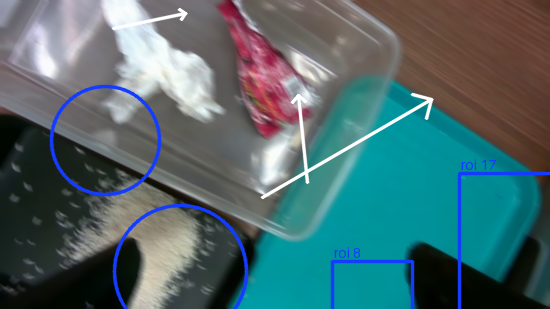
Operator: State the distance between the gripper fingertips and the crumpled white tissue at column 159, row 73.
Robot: About 8.3 in.
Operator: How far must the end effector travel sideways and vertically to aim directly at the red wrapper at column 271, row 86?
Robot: 0.2 in left, then 0.4 in up.
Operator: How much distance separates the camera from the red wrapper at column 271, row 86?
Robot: About 11.1 in.
